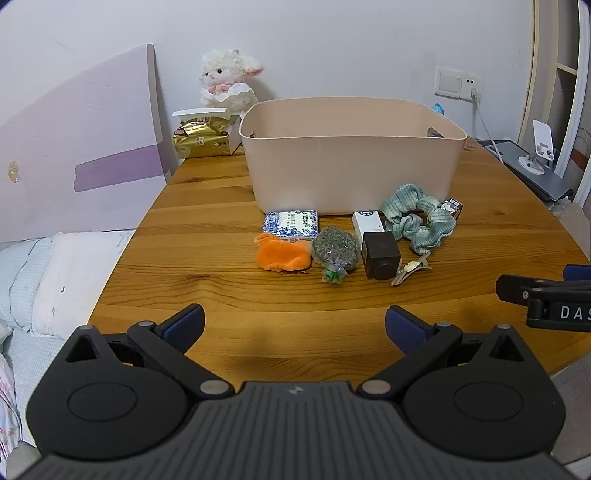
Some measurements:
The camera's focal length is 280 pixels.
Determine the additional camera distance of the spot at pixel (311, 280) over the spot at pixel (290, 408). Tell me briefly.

23.3 cm more distance.

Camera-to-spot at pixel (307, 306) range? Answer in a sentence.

The camera is 26.1 cm from the spot at pixel (307, 306).

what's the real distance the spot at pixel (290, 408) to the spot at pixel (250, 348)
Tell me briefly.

Around 19.1 cm.

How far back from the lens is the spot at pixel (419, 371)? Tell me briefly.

Roughly 6.5 cm.

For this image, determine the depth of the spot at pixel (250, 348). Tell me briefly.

Looks like 23.0 cm.

